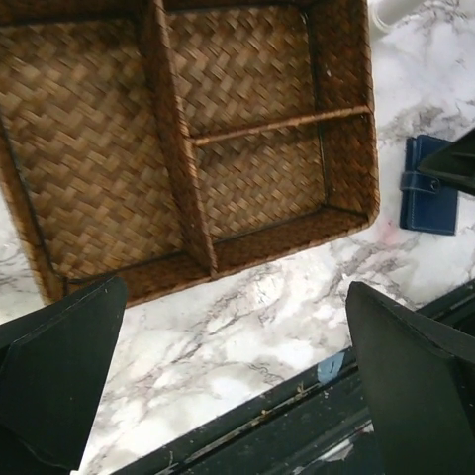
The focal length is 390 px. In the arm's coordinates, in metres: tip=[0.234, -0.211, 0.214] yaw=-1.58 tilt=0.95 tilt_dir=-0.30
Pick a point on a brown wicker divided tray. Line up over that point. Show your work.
Brown wicker divided tray: at (178, 143)
Spot straight below the gripper: (158, 270)
Error right in the picture ≈ 0.004 m
Error up in the picture ≈ 0.086 m
Picture right, in the arm's axes = (cos(yaw), sin(yaw)) = (cos(-1.58), sin(-1.58)) = (-0.009, -1.000)
Picture up, in the arm's axes = (-sin(yaw), cos(yaw)) = (1.000, -0.009)
Move = error right × picture right + error up × picture up = 0.004 × (-0.009, -1.000) + 0.086 × (1.000, -0.009) = (0.086, -0.005) m
Goal = tip + move = (0.234, -0.211) + (0.086, -0.005) = (0.320, -0.216) m
Distance to move = √(0.086² + (-0.005)²) = 0.086 m
Lined up to begin with (within 0.02 m)? 0.086 ≥ 0.02, so no
